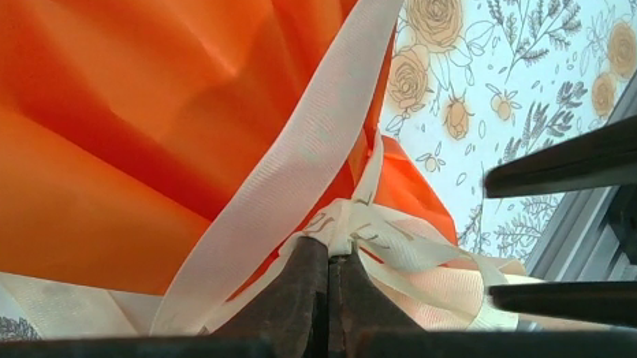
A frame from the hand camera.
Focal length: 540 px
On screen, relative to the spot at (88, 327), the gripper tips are higher.
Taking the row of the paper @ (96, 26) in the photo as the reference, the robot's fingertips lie below it.
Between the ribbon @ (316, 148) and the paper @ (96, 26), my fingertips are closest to the ribbon.
